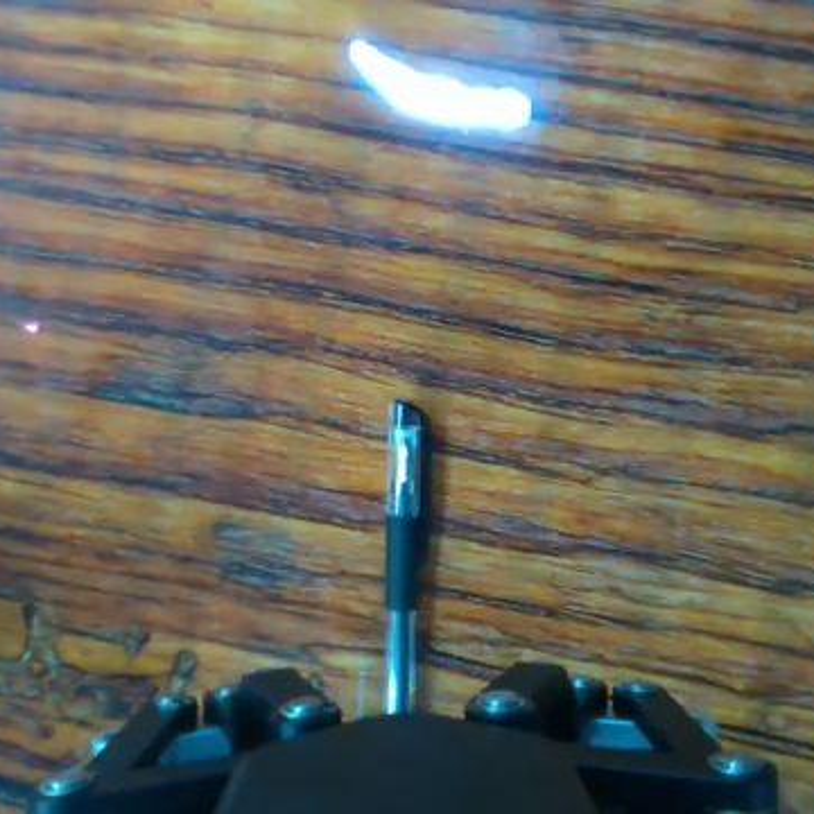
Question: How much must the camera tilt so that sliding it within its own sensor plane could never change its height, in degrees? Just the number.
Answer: 3

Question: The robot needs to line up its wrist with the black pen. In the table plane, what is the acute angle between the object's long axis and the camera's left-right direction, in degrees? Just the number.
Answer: 90

